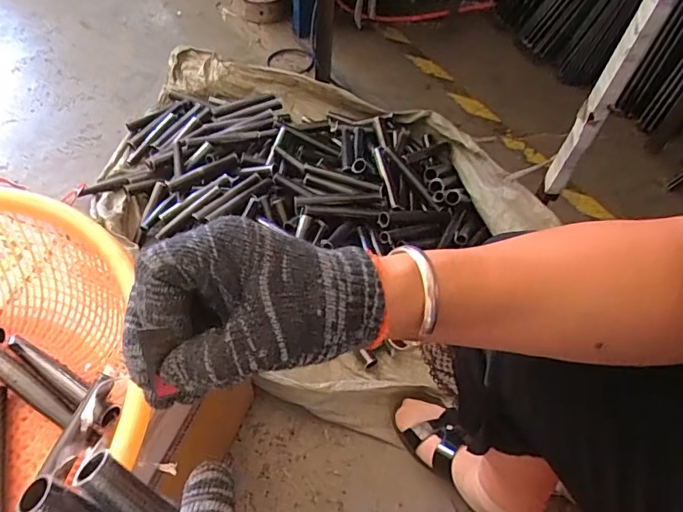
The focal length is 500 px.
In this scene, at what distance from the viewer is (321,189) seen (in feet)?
2.966

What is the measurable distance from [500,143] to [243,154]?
54.3cm

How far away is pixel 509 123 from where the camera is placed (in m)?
1.209

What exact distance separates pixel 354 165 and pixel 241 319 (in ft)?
2.289

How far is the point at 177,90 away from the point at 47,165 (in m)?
0.335

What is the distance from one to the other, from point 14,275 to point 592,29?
4.090 feet

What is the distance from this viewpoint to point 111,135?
1079mm

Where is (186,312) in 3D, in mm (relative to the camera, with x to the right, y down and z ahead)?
(-74, 27, 226)

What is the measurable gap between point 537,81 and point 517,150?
271 mm

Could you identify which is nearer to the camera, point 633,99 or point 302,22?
point 633,99

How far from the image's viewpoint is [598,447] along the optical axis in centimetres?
41.1

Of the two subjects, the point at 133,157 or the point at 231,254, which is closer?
the point at 231,254

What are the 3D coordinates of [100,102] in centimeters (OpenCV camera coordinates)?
(-57.4, -36.1, 113.5)

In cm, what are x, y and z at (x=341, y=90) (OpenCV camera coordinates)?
(-1.0, -35.3, 109.8)

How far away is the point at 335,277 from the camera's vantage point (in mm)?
240

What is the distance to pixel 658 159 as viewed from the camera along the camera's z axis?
1104 millimetres

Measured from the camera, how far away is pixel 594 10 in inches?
47.01

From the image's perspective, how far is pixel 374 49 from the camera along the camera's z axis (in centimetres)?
128.9

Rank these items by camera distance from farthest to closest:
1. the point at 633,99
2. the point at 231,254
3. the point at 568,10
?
the point at 568,10 > the point at 633,99 > the point at 231,254

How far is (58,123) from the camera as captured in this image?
3.614ft

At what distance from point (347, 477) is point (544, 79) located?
3.333 feet

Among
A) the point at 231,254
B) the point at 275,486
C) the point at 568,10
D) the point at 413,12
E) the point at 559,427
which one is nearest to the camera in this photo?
the point at 231,254

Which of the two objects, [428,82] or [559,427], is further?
[428,82]
